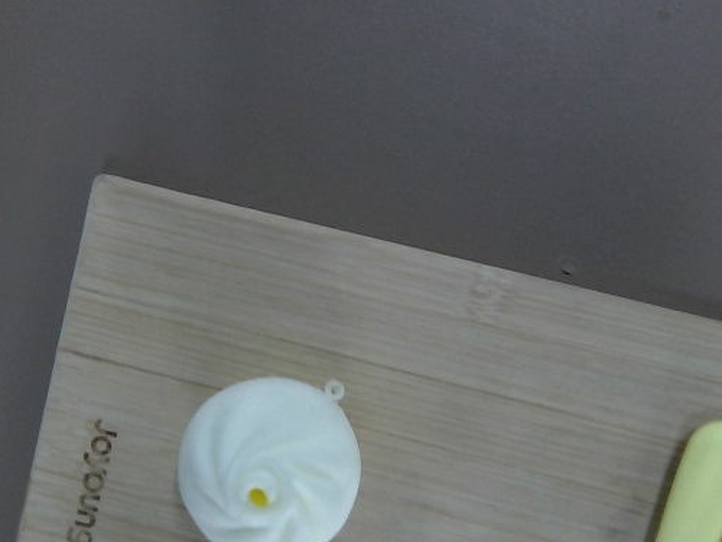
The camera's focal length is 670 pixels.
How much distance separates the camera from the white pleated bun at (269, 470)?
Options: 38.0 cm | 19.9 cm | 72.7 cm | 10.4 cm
19.9 cm
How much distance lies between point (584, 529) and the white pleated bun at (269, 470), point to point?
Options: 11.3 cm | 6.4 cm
11.3 cm
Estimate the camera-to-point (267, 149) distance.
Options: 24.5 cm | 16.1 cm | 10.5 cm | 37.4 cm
24.5 cm
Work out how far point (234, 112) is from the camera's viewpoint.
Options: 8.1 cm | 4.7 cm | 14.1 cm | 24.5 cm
24.5 cm
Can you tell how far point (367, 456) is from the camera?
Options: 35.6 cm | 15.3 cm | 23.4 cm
23.4 cm
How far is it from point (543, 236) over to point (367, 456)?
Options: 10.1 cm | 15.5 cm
10.1 cm
